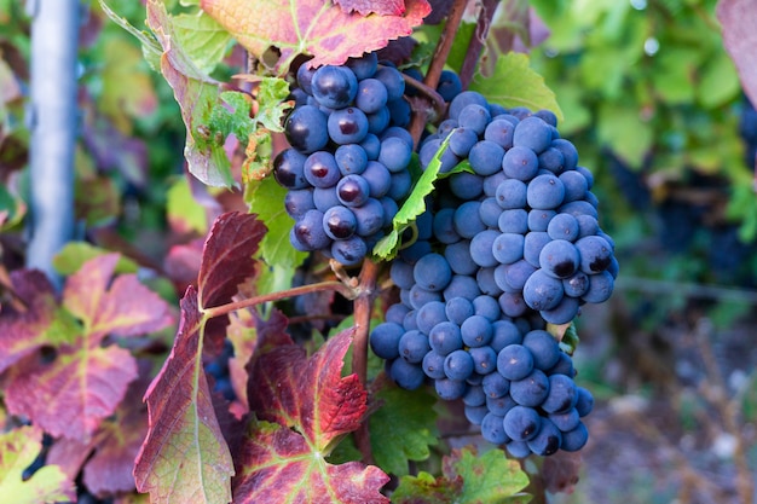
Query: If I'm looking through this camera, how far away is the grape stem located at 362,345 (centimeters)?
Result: 41.2 cm
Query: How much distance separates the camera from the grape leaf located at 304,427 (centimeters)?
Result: 40.3 cm
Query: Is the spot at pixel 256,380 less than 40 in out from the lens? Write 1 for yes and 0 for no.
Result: 1
